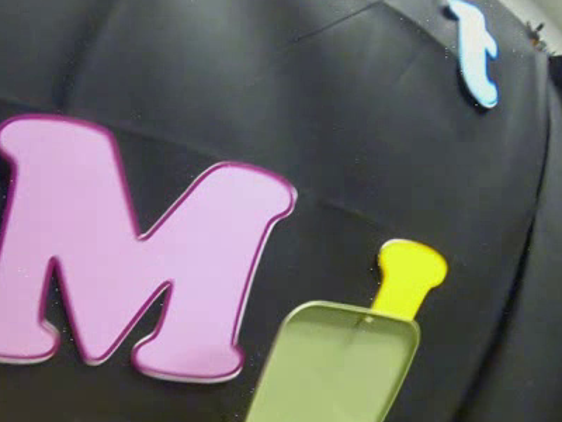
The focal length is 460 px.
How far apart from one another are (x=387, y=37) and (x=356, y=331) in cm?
57.5

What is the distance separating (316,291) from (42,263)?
350 millimetres

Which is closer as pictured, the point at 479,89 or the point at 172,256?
the point at 172,256

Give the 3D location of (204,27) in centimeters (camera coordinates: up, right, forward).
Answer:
(27.6, -8.3, 53.8)

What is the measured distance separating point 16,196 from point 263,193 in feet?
0.94

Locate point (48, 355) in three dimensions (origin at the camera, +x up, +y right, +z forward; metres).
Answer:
(-0.171, -0.253, 0.418)

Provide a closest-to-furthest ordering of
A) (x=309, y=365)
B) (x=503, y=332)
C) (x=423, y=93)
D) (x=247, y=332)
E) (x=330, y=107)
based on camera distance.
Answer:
(x=309, y=365) → (x=247, y=332) → (x=330, y=107) → (x=423, y=93) → (x=503, y=332)

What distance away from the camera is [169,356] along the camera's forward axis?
0.49 meters

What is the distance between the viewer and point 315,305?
0.40 meters

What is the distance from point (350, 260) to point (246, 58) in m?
0.34

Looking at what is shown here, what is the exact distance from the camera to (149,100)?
48.5cm

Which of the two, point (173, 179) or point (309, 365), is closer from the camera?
point (309, 365)

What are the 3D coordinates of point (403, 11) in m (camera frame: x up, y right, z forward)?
(0.442, 0.248, 0.766)

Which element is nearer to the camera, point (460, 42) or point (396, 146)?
point (396, 146)

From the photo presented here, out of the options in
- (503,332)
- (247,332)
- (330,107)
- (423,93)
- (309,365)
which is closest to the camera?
(309,365)

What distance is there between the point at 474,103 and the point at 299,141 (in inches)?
19.81

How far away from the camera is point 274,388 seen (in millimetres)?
398

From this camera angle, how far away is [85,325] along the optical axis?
433 mm

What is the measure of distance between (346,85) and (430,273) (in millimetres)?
363

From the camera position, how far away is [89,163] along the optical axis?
44.1 centimetres

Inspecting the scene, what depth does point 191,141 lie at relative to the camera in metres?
0.51

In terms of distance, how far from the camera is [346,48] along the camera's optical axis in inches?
26.19

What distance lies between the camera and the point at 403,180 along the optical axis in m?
0.71
